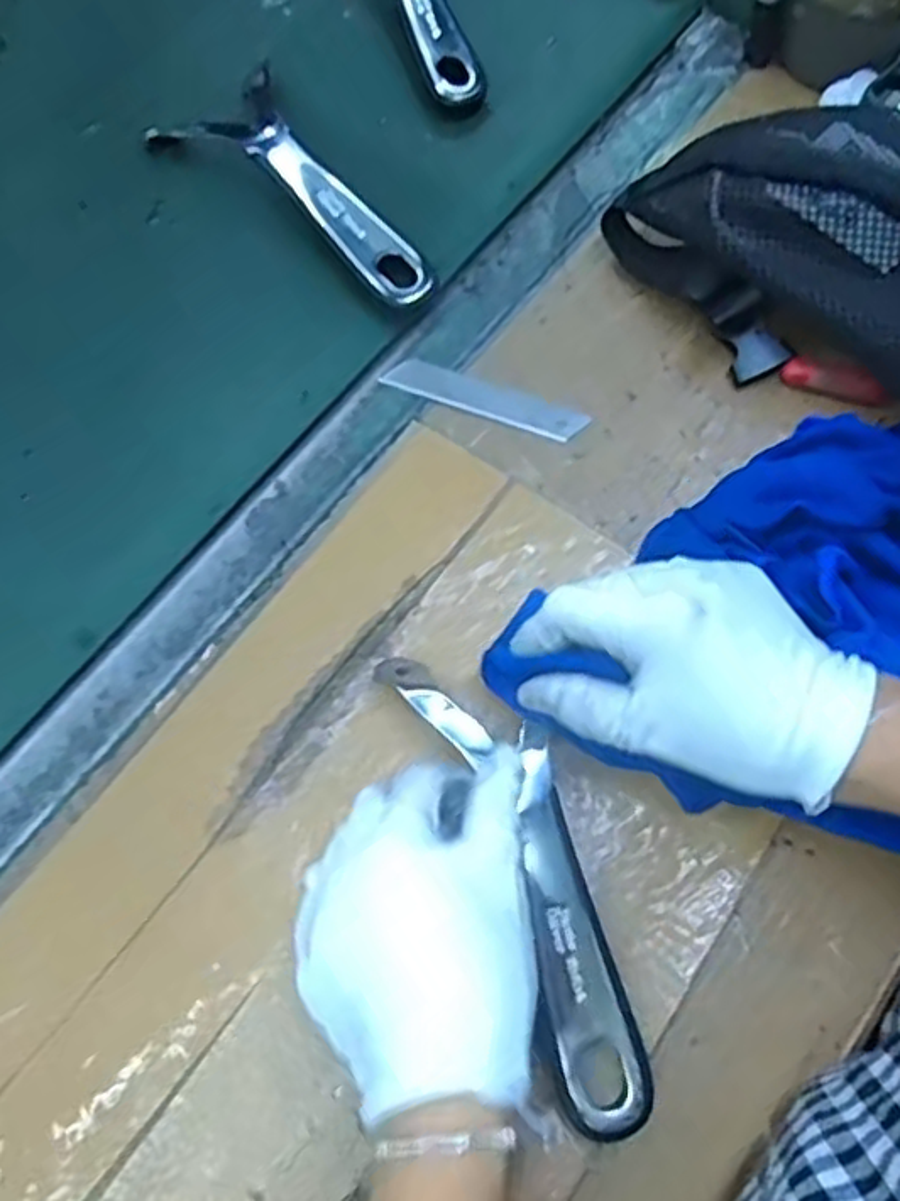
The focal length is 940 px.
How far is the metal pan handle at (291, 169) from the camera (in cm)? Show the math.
Endpoints: (153, 127), (424, 303)
Physical span ≈ 17.3 cm
Span in the image = √((424 − 153)² + (303 − 127)²) = 323 px
Distance = focal length × physical span ÷ span in the image = 940 × 17.3 ÷ 323 = 50.3 cm
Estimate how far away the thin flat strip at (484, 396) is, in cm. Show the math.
Endpoints: (391, 368), (582, 431)
Physical span ≈ 10.1 cm
Span in the image = √((582 − 391)² + (431 − 368)²) = 201 px
Distance = focal length × physical span ÷ span in the image = 940 × 10.1 ÷ 201 = 47.2 cm
